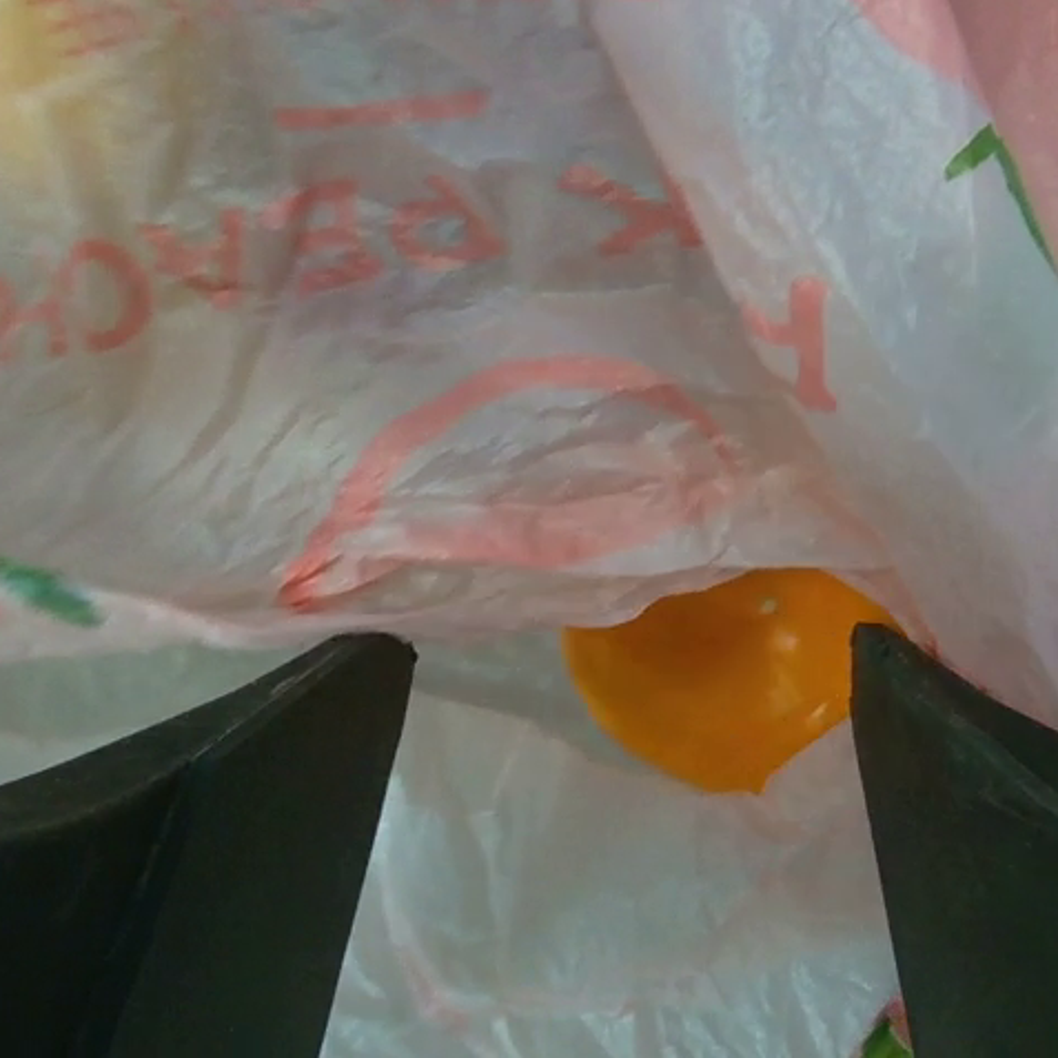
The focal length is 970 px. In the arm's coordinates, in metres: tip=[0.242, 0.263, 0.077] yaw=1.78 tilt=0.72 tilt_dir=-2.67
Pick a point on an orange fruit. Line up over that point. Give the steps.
Orange fruit: pixel (708, 679)
Going straight down, the gripper lands at: (656, 602)
Offset right in the picture ≈ 0.010 m
Offset up in the picture ≈ -0.013 m
Picture right, in the arm's axes = (cos(yaw), sin(yaw)) = (cos(1.78), sin(1.78)) = (-0.208, 0.978)
Picture up, in the arm's axes = (-sin(yaw), cos(yaw)) = (-0.978, -0.208)
Move = offset right × picture right + offset up × picture up = 0.010 × (-0.208, 0.978) + (-0.013) × (-0.978, -0.208) = (0.011, 0.012) m
New position = tip + move = (0.242, 0.263) + (0.011, 0.012) = (0.253, 0.275) m
Length of the move = √(0.011² + 0.012²) = 0.016 m
Already lined up (within 0.02 m)? 0.016 < 0.02, so yes
